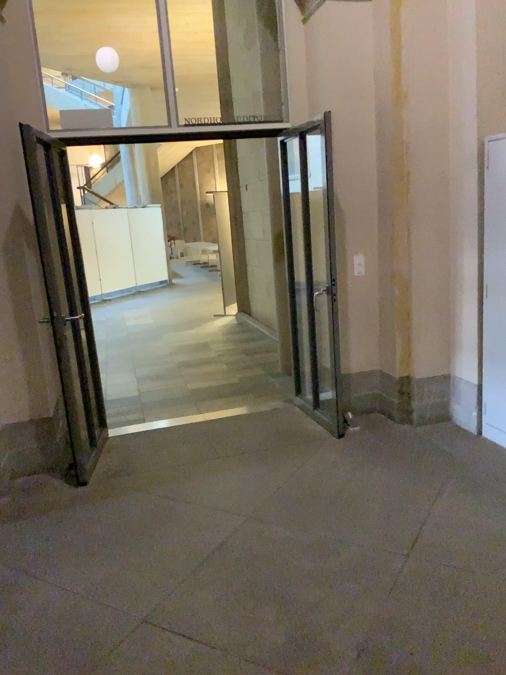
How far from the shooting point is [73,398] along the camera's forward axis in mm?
3402

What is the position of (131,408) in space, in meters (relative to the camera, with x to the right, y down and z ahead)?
(-1.00, 0.65, 4.68)

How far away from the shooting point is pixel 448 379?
3.95 m

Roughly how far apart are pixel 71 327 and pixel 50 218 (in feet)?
2.29

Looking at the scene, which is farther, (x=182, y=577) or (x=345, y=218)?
(x=345, y=218)

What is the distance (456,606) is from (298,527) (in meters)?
0.85

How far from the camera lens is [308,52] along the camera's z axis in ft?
13.4

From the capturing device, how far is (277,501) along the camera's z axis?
3080 millimetres

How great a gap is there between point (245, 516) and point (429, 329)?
1.83 metres

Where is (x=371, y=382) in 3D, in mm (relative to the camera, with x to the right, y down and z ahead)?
(917, 400, 4305)

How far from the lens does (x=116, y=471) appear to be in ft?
11.8

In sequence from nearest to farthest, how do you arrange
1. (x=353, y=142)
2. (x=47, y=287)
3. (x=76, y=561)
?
(x=76, y=561) < (x=47, y=287) < (x=353, y=142)

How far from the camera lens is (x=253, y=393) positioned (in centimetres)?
489

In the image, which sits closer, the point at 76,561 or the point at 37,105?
the point at 76,561

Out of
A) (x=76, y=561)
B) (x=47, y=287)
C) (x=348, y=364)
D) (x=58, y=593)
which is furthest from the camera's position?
(x=348, y=364)

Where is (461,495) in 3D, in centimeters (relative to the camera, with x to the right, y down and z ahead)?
(110, 87, 295)

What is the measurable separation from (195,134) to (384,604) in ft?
10.7

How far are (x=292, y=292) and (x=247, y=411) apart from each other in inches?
40.6

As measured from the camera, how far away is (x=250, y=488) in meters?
3.25

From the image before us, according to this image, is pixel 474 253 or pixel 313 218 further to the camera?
pixel 313 218

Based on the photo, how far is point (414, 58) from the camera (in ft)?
11.8

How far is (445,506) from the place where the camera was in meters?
2.87

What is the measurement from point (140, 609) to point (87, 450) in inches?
68.2
